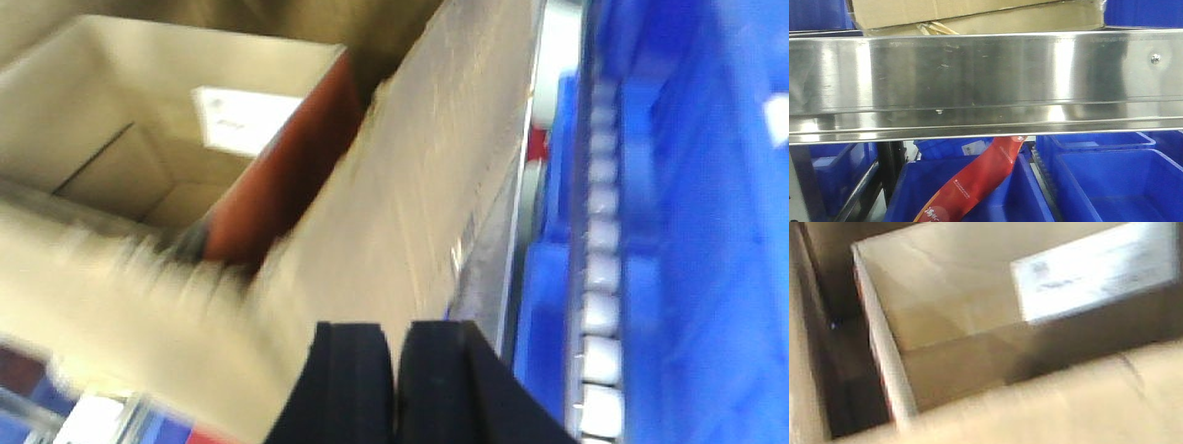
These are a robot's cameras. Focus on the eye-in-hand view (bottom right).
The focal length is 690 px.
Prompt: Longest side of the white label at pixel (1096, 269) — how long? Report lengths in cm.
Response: roughly 9.8 cm

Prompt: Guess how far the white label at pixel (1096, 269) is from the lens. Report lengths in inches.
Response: roughly 16.9 in

